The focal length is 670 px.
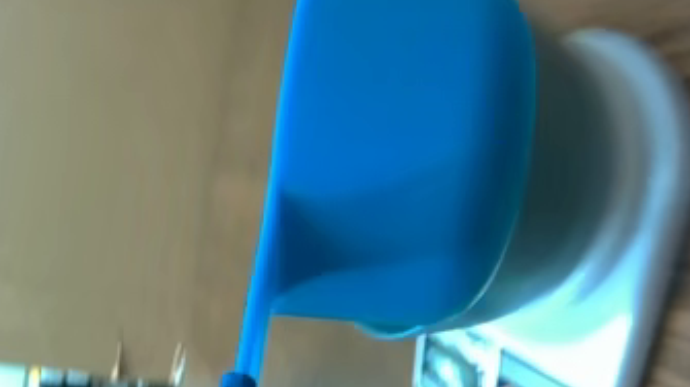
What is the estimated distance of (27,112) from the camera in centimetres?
95.7

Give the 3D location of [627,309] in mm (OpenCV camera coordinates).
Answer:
(116, 49, 294)

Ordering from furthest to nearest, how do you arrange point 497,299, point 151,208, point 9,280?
point 151,208
point 9,280
point 497,299

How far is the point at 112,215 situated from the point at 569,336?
86.5cm

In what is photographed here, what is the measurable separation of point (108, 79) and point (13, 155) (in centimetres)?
18.5

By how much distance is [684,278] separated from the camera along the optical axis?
29.7cm

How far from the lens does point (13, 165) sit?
0.956 meters

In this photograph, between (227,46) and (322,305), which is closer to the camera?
(322,305)

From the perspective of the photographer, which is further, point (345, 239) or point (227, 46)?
point (227, 46)

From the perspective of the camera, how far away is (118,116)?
3.351ft

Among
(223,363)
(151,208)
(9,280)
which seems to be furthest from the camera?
(151,208)

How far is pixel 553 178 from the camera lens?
258mm

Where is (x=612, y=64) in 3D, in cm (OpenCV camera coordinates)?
(11.2, -5.4, 30.7)

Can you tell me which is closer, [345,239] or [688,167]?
[345,239]

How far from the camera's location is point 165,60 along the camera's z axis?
1046 millimetres

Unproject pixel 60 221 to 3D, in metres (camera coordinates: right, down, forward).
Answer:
(-0.447, 0.042, 1.000)

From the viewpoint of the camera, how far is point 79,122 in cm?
99.6

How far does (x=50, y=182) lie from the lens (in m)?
0.986

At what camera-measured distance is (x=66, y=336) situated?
3.370ft

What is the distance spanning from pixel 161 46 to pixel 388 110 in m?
0.973

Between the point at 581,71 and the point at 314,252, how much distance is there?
7.56 inches

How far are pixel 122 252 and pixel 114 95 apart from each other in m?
0.251

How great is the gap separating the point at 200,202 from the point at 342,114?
995 mm
